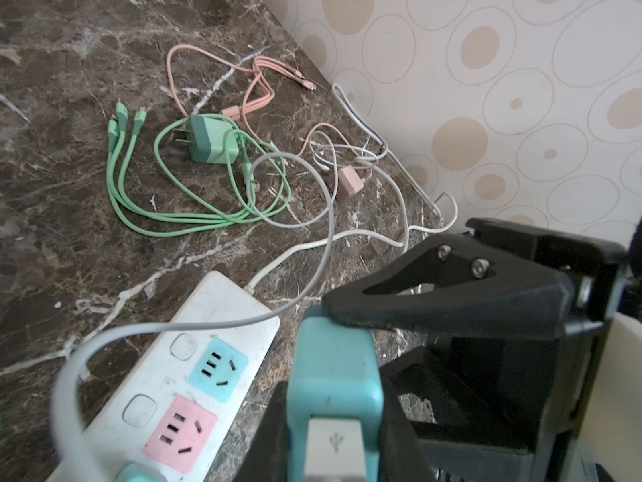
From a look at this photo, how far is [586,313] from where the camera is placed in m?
0.095

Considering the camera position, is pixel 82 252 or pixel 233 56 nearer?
pixel 82 252

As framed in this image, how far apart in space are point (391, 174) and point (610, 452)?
0.477 m

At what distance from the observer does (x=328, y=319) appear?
101 mm

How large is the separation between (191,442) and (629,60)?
684 millimetres

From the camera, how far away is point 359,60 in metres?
0.540

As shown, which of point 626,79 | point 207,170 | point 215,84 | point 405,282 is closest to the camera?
point 405,282

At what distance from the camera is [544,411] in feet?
0.315

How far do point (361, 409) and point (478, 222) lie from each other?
109mm

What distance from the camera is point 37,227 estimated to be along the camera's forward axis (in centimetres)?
20.7

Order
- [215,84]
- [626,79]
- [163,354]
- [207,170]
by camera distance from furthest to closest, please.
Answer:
[626,79] → [215,84] → [207,170] → [163,354]

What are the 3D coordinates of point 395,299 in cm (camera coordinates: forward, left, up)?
(9.9, -2.8, -2.0)

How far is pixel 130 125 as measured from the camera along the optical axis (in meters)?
0.274

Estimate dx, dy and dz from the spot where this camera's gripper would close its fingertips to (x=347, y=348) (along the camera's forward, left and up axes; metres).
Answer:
(-0.007, -0.006, 0.018)

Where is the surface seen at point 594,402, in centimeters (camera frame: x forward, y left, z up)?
(9.8, -10.4, -5.7)

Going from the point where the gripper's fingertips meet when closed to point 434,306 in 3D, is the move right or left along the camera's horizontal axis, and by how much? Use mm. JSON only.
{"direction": "right", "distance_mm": 37}

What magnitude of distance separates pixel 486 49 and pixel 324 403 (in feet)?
1.888

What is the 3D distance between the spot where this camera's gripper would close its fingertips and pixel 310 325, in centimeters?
2.4

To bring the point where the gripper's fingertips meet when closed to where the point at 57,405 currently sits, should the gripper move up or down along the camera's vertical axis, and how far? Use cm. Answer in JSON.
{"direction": "down", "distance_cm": 4.6}

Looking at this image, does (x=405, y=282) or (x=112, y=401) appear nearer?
(x=405, y=282)

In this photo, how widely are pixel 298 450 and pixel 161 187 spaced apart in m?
0.265

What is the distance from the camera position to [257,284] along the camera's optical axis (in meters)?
0.288

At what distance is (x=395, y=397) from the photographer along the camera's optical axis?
0.081m

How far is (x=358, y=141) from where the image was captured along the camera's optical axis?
505mm

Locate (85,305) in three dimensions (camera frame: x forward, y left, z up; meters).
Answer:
(0.206, 0.173, -0.044)

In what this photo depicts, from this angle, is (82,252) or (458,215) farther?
(458,215)

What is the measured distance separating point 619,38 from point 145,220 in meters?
0.650
